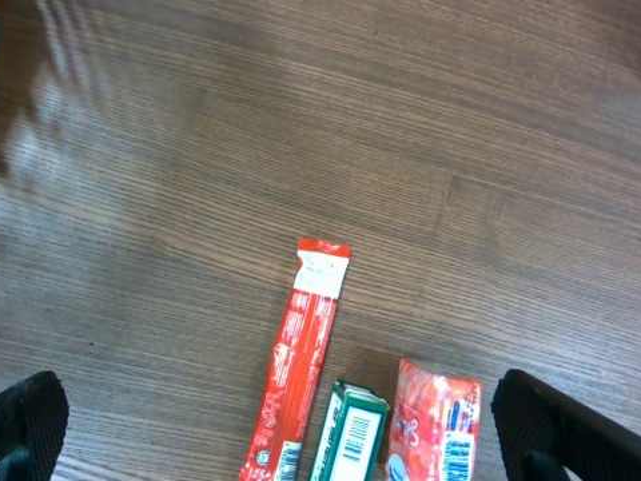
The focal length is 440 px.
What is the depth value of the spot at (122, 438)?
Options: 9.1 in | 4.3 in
9.1 in
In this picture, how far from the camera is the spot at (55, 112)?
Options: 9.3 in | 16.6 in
9.3 in
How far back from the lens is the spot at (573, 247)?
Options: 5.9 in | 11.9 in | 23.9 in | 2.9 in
11.9 in
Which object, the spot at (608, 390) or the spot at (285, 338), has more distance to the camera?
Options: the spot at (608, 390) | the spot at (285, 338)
the spot at (608, 390)
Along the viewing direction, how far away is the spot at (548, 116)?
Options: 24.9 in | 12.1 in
12.1 in
